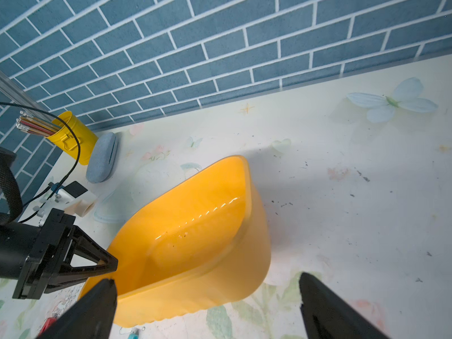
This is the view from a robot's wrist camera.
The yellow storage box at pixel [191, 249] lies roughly 20 cm from the fingertips.
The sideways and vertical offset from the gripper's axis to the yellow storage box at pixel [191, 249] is 2 cm left and 13 cm down.
